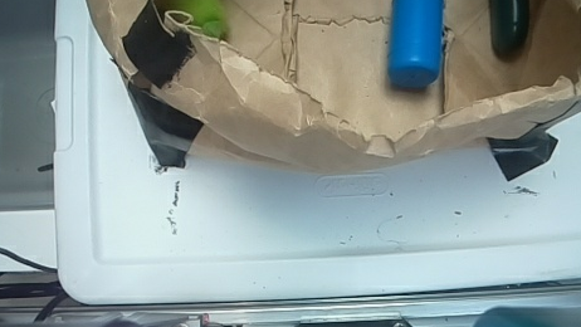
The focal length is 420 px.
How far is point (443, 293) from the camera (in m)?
0.27
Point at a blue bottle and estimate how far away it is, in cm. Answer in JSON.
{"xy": [416, 15], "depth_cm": 25.3}
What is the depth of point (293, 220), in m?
0.27
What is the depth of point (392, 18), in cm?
26.3
